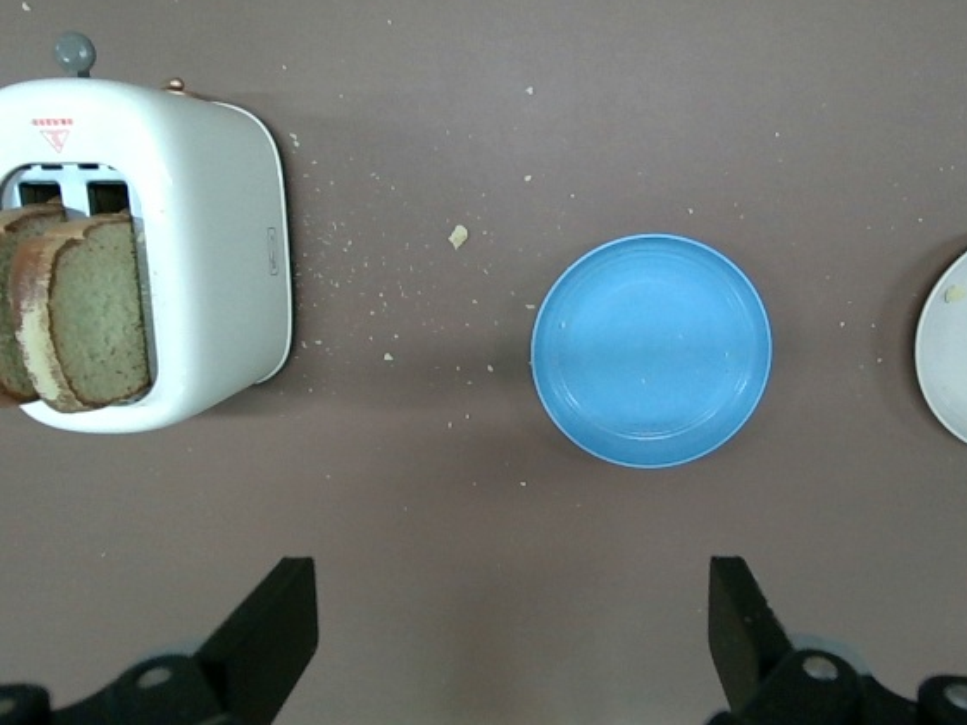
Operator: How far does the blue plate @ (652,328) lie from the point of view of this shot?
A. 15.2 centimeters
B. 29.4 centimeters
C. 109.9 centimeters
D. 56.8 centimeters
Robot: D.
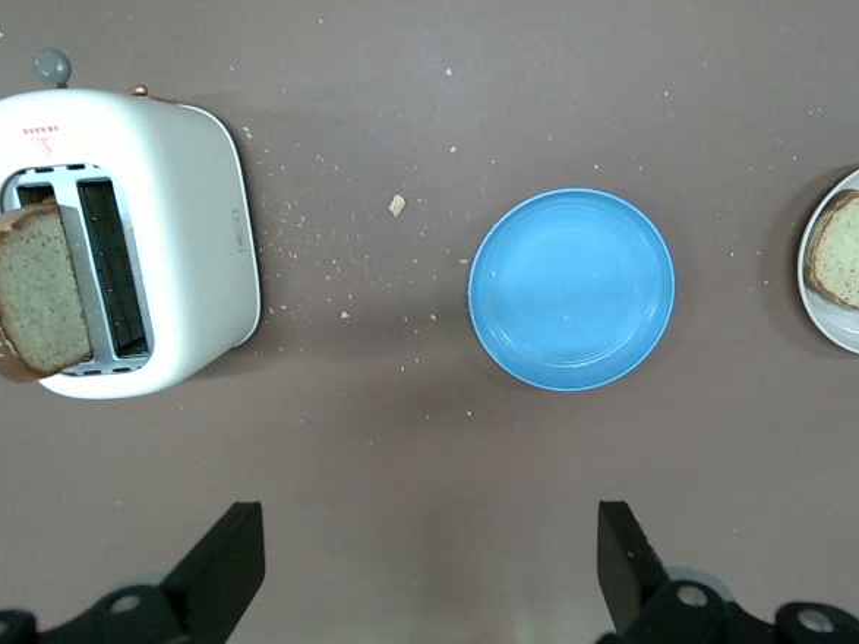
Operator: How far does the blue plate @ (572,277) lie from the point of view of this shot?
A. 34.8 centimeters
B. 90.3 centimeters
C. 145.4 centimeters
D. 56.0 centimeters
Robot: D.
